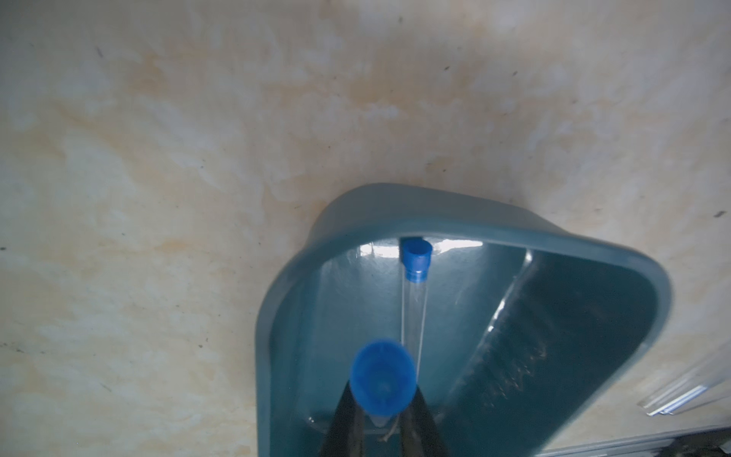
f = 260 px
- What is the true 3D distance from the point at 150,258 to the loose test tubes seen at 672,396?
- 50.5 cm
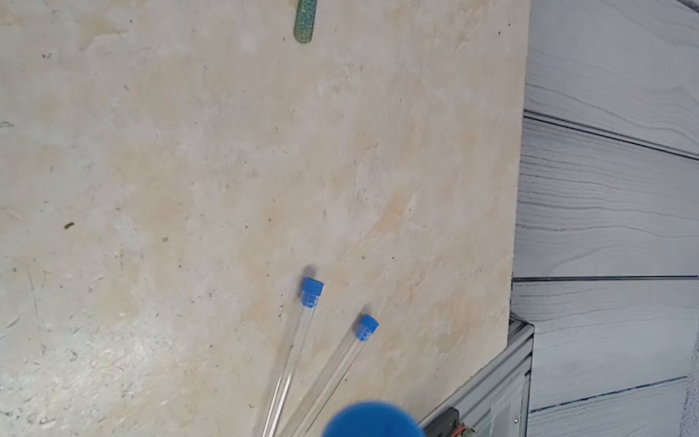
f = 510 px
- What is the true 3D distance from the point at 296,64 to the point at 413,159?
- 16.7 cm
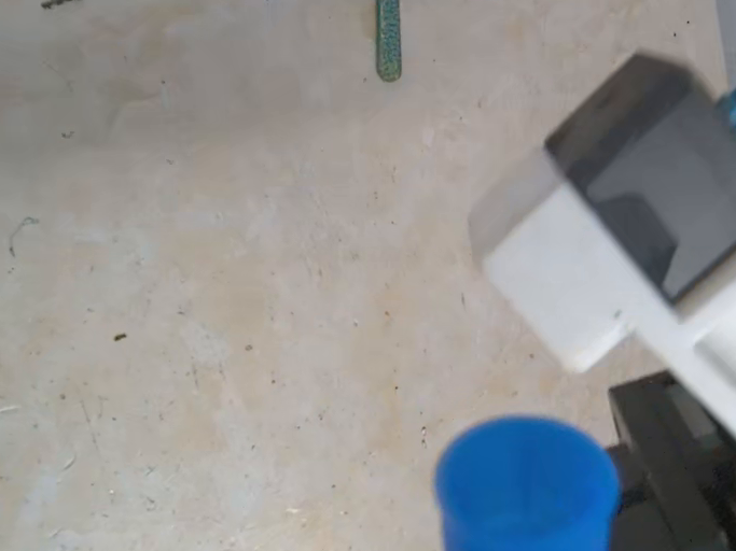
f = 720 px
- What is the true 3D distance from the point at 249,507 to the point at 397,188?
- 17.9 cm
